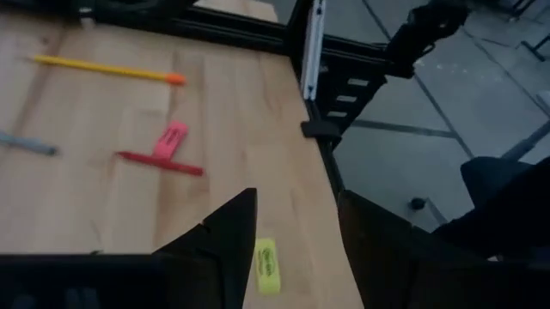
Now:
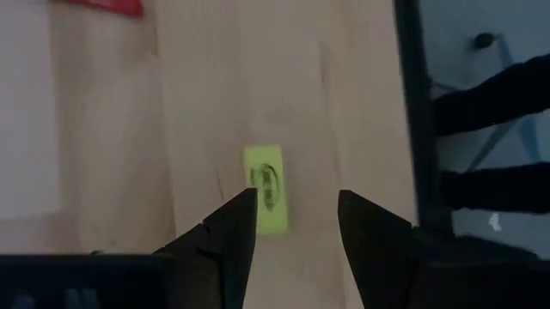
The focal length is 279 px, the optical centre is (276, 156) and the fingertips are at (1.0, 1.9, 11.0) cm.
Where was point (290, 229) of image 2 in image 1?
[282, 292]
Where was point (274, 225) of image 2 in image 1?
[271, 285]
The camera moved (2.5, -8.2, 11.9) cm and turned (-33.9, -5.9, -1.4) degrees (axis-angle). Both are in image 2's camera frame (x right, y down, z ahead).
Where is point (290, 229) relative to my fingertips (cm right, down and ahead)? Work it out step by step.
Same point in image 1: (282, 292)
Lens distortion: small
Corrected for the turn = (282, 292) rotated by (33.9, 5.9, 1.4) degrees = (309, 118)
Disparity in y = 118 - 229 = -111 px
Pixels from centre = 118 - 156 = -38 px
Depth = (focal length * move down - pixels from centre * move ahead) / disparity = (279 * (-8.2) - (-38) * 11.9) / (-111) = (-2287.8 - (-452.2)) / (-111) = -1835.6 / (-111) = 16.5 cm
Right of the camera = (x - centre x) * depth / focal length = (290 - 276) * 16.5 / 279 = 0.8 cm
Down from the camera = (y - centre y) * depth / focal length = (229 - 156) * 16.5 / 279 = 4.3 cm
From the fingertips = (right, down, depth) - fingertips = (0.8, 4.3, 16.5) - (1.0, 1.9, 11.0) = (-0.2, 2.4, 5.5) cm
If I closed now, would that point be between the fingertips? no
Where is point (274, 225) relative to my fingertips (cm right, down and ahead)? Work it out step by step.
Same point in image 1: (271, 285)
Lens distortion: small
Corrected for the turn = (271, 285) rotated by (33.9, 5.9, 1.4) degrees = (299, 112)
Disparity in y = 112 - 225 = -113 px
Pixels from centre = 112 - 156 = -44 px
Depth = (focal length * move down - pixels from centre * move ahead) / disparity = (279 * (-8.2) - (-44) * 11.9) / (-113) = (-2287.8 - (-523.6)) / (-113) = -1764.2 / (-113) = 15.6 cm
Right of the camera = (x - centre x) * depth / focal length = (274 - 276) * 15.6 / 279 = -0.1 cm
Down from the camera = (y - centre y) * depth / focal length = (225 - 156) * 15.6 / 279 = 3.9 cm
From the fingertips = (right, down, depth) - fingertips = (-0.1, 3.9, 15.6) - (1.0, 1.9, 11.0) = (-1.1, 2.0, 4.6) cm
If I closed now, would that point be between the fingertips? no
